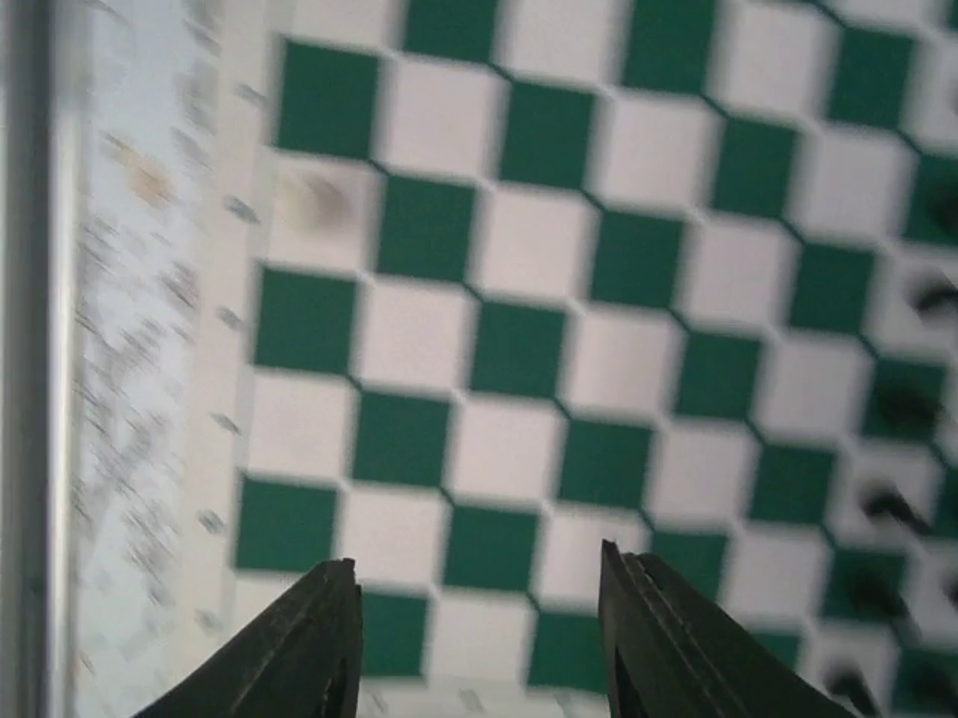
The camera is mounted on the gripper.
(1) Check whether the pawn at (846, 684) sits less than 50 centimetres away from the jaw tips. (yes/no)
Solution: Yes
